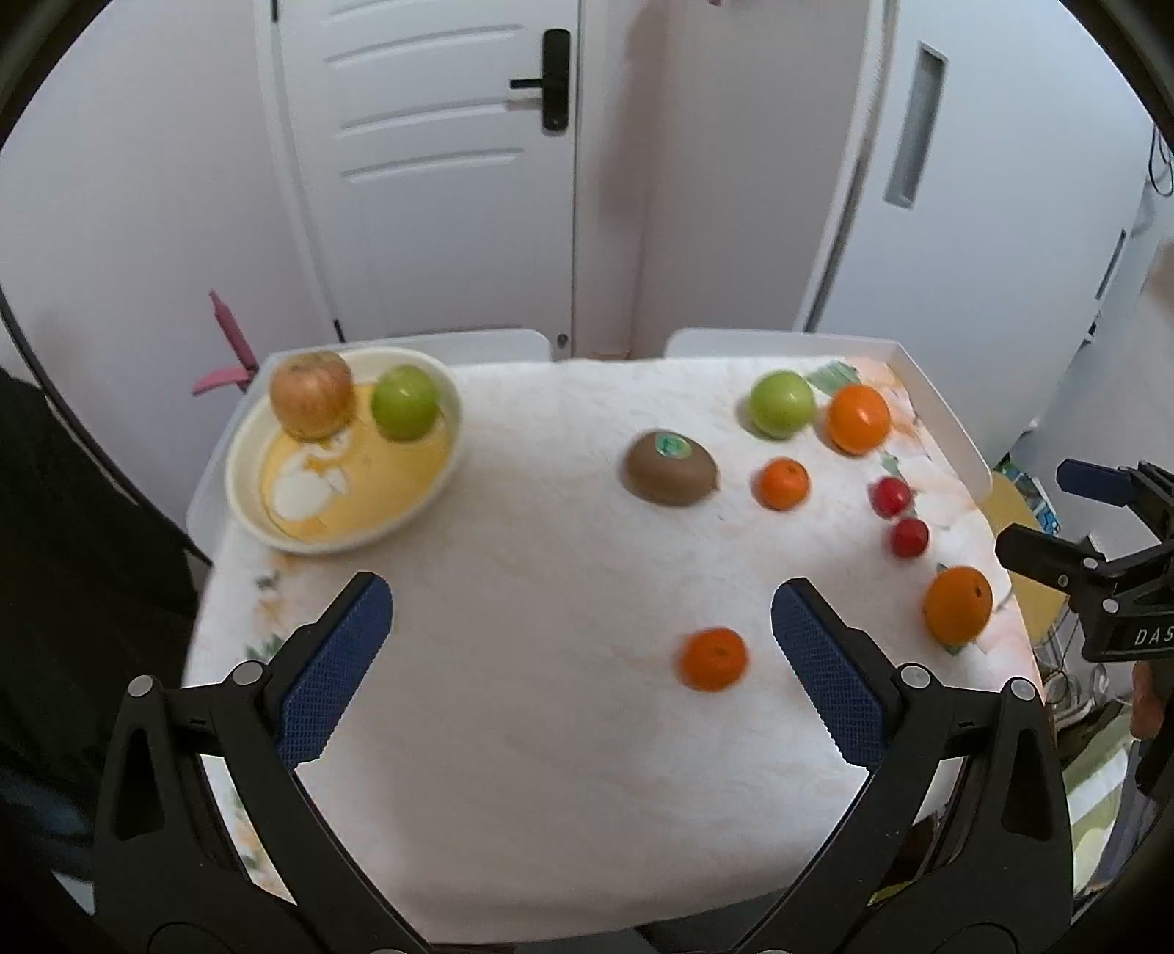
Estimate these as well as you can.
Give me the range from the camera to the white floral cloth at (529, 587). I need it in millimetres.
259 mm
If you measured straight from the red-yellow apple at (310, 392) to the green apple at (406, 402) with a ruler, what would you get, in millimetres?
74 mm
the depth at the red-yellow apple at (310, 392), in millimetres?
280 mm
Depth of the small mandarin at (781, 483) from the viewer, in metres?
0.287 m
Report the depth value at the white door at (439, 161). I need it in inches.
36.4 in
